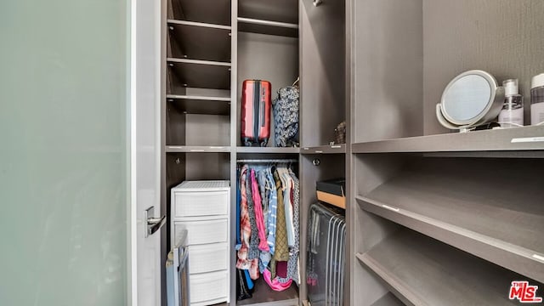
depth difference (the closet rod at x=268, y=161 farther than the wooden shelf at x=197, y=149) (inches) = 12.4
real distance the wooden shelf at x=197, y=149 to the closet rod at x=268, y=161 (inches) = 22.6
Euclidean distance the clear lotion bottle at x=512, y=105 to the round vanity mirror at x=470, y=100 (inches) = 4.5
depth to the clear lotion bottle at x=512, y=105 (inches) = 30.7
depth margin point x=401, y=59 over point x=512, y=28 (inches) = 10.7
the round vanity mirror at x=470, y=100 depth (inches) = 32.5
